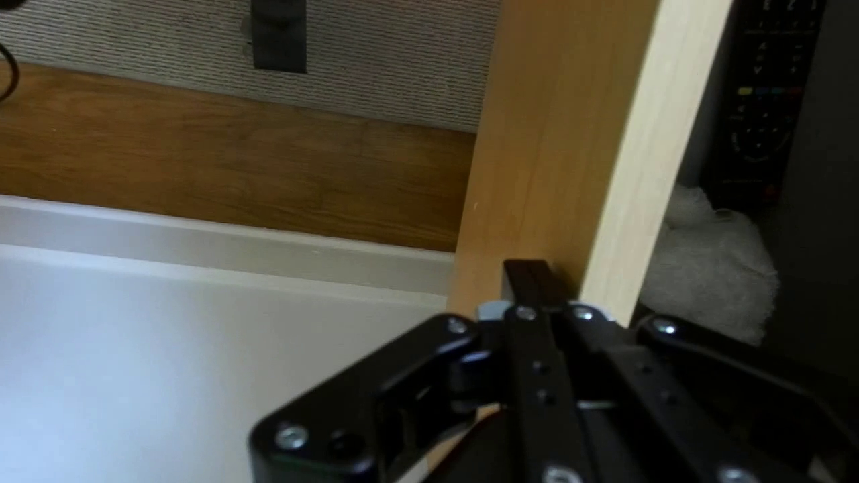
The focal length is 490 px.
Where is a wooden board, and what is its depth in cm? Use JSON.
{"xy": [117, 143], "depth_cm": 74.6}
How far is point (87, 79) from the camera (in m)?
0.712
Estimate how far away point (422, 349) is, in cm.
11.0
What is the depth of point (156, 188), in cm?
77.3
